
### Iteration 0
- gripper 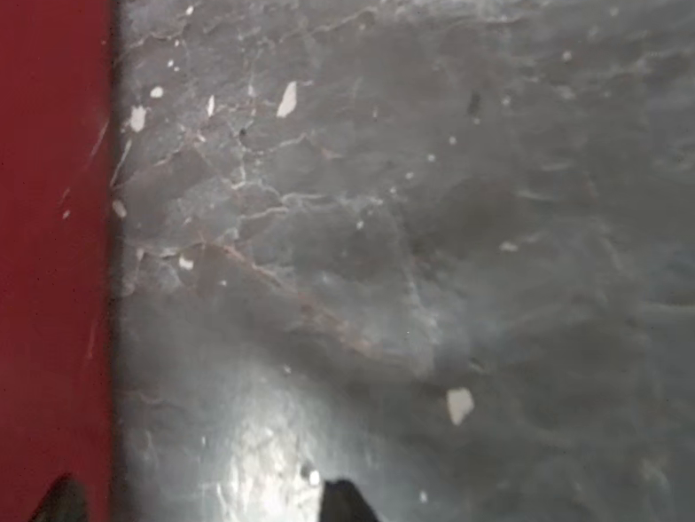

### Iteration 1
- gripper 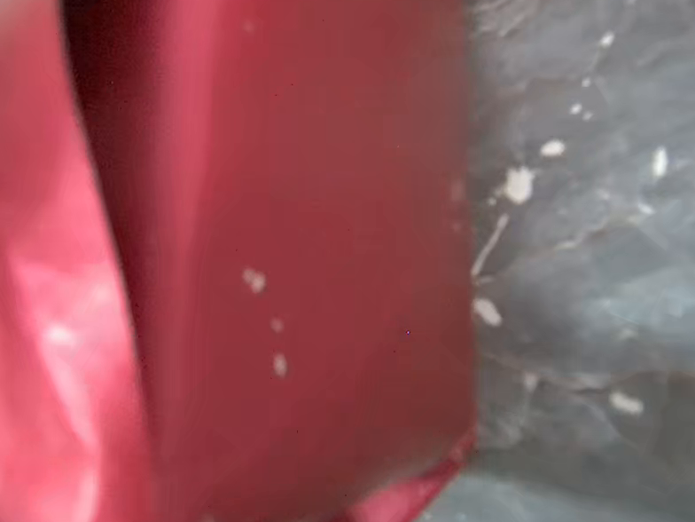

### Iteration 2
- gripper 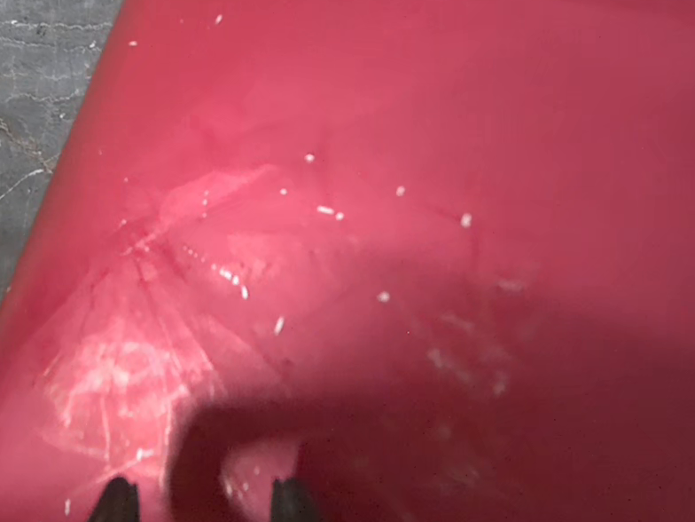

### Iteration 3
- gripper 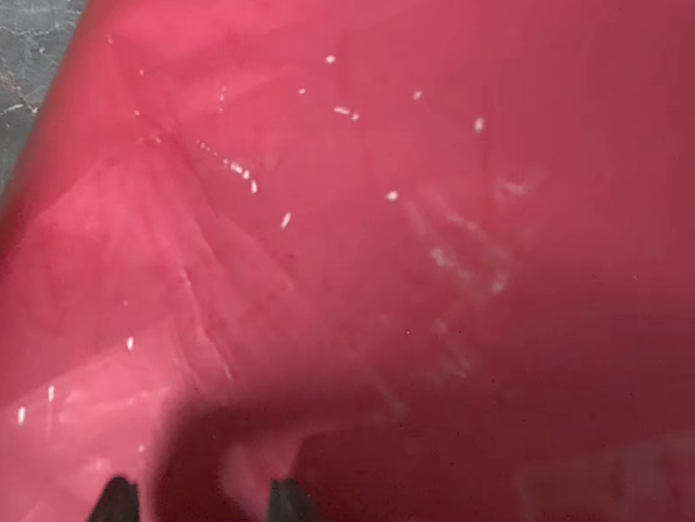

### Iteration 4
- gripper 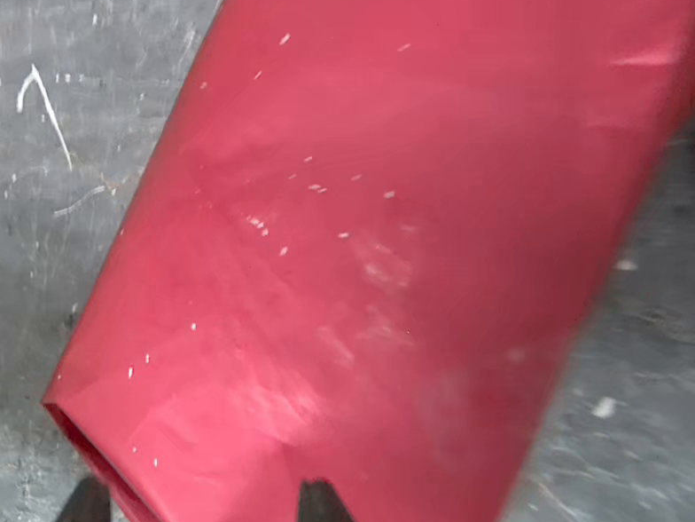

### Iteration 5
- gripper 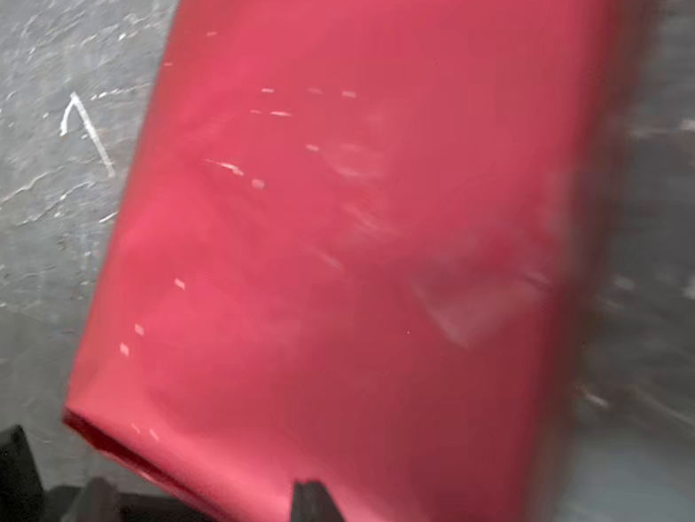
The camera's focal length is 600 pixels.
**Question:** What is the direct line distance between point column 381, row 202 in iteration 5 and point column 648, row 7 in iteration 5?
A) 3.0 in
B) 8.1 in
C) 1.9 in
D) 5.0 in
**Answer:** D

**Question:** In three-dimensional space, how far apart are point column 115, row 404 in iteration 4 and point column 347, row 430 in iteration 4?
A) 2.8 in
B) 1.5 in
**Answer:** A

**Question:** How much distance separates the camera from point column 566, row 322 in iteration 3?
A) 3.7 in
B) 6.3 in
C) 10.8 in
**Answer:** A

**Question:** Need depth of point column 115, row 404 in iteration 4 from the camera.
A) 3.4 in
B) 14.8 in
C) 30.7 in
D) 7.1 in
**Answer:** D

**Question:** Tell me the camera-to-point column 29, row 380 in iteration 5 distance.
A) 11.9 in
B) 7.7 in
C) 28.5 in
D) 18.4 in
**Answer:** A

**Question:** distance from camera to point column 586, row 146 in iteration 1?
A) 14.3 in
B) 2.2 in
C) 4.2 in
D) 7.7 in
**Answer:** C

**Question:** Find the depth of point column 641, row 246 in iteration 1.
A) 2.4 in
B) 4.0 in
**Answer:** B

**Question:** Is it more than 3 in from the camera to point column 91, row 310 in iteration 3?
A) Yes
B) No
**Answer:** A

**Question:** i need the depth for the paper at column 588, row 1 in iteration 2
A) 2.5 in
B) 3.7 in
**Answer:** B

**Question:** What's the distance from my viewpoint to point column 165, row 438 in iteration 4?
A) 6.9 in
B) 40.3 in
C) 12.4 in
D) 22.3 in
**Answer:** A

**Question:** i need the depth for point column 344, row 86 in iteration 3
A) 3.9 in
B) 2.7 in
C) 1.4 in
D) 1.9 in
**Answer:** A

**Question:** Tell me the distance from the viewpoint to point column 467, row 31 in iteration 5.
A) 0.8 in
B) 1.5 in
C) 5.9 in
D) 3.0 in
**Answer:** C

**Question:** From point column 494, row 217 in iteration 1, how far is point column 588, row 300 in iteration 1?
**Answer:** 0.7 in

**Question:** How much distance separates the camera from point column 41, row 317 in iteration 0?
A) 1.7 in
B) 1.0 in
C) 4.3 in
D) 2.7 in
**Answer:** C

